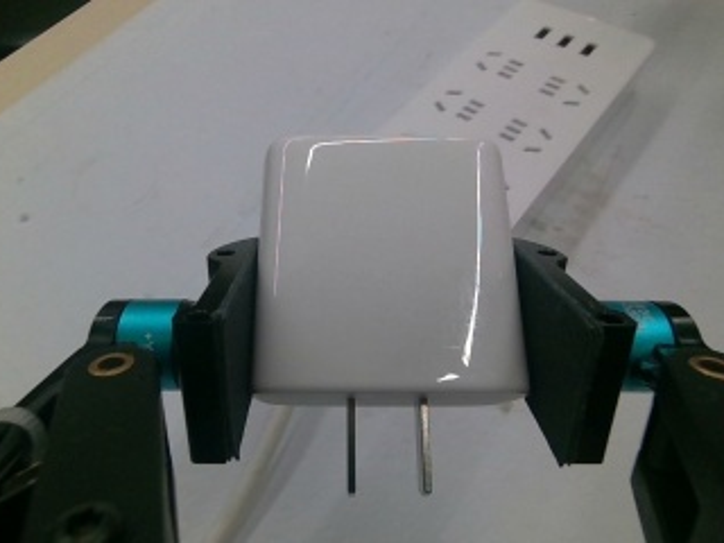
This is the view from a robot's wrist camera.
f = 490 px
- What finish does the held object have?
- It has a smooth, glossy finish with bright reflections along its edges.
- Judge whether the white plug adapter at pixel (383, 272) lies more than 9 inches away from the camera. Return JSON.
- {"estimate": false}
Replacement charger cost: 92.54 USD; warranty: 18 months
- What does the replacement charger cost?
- The replacement charger costs 92.54 USD.
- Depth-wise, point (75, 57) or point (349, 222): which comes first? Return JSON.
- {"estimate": "point (349, 222)"}
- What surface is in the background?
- It is a plain, pale whitish-grey tabletop-like surface.
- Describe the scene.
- A gripper with black jaws and teal parts holds a white plug adapter with two metal prongs pointing toward the camera's lower edge. Behind it, a white power strip with several outlets and three USB-like slots lies on a pale surface.
